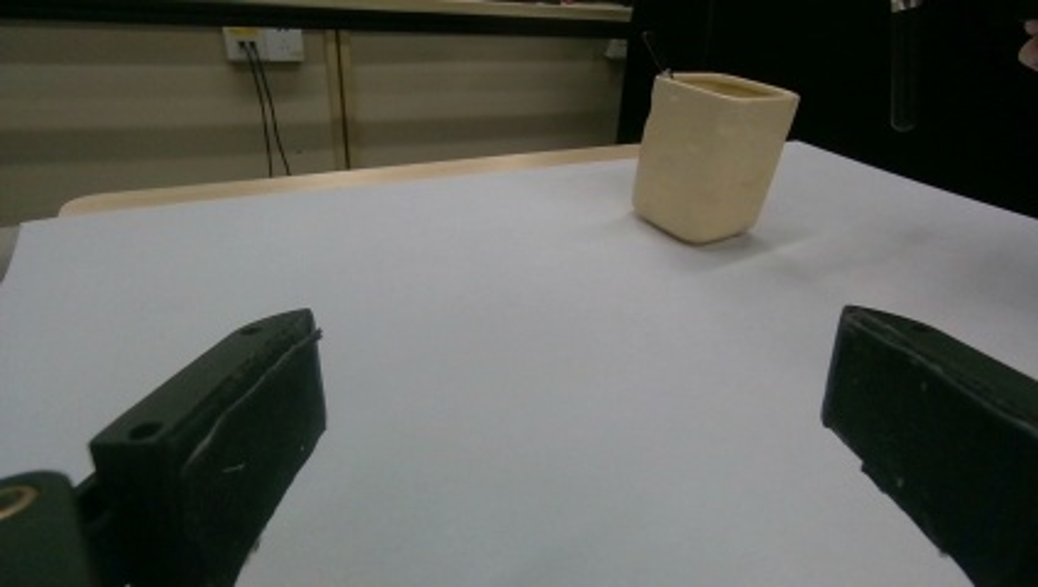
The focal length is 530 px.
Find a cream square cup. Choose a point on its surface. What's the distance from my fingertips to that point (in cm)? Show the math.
Where the fingertips would meet: at (565, 329), depth: about 11.4 cm
Cream square cup: at (718, 123), depth: about 34.6 cm
Ahead = object depth - fingertip depth = 34.6 - 11.4 = 23.2 cm
Right of the fingertips: about 12.0 cm
Down from the fingertips: about -11.9 cm
Distance = sqrt(ahead^2 + right^2 + down^2) = sqrt(23.2^2 + 12.0^2 + (-11.9)^2) = 28.7 cm
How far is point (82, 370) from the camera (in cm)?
23.5
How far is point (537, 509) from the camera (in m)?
0.195
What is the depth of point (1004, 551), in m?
0.065
